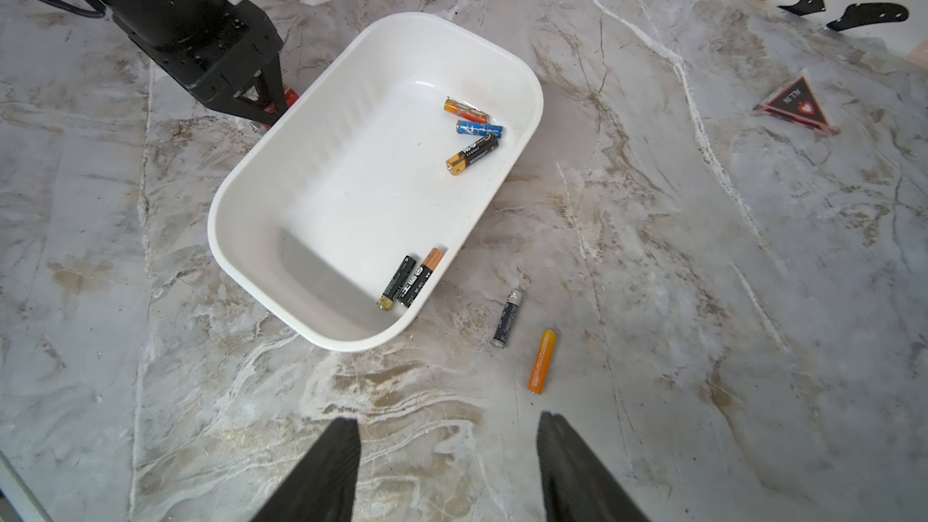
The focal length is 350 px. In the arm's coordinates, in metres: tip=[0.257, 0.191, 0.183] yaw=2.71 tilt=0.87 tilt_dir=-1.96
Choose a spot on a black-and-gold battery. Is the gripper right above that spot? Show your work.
Black-and-gold battery: pixel (486, 144)
Where the gripper would land: (461, 410)
Error right in the picture ~ 0.022 m
Error up in the picture ~ 0.201 m
Picture right, in the arm's axes = (cos(yaw), sin(yaw)) = (cos(2.71), sin(2.71)) = (-0.908, 0.418)
Picture up, in the arm's axes = (-sin(yaw), cos(yaw)) = (-0.418, -0.908)
Move = error right * picture right + error up * picture up = 0.022 * (-0.908, 0.418) + 0.201 * (-0.418, -0.908) = (-0.104, -0.173) m
Goal = tip + move = (0.257, 0.191) + (-0.104, -0.173) = (0.153, 0.018) m
Length of the move = sqrt((-0.104)**2 + (-0.173)**2) = 0.202 m
Lined up (within 0.02 m)? 0.202 >= 0.02, so no
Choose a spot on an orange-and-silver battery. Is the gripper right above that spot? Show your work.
Orange-and-silver battery: pixel (545, 355)
Where the gripper would land: (461, 410)
Error right in the picture ~ 0.061 m
Error up in the picture ~ 0.035 m
Picture right, in the arm's axes = (cos(yaw), sin(yaw)) = (cos(2.71), sin(2.71)) = (-0.908, 0.418)
Picture up, in the arm's axes = (-sin(yaw), cos(yaw)) = (-0.418, -0.908)
Move = error right * picture right + error up * picture up = 0.061 * (-0.908, 0.418) + 0.035 * (-0.418, -0.908) = (-0.070, -0.006) m
Goal = tip + move = (0.257, 0.191) + (-0.070, -0.006) = (0.187, 0.185) m
Length of the move = sqrt((-0.070)**2 + (-0.006)**2) = 0.070 m
Lined up (within 0.02 m)? 0.070 >= 0.02, so no
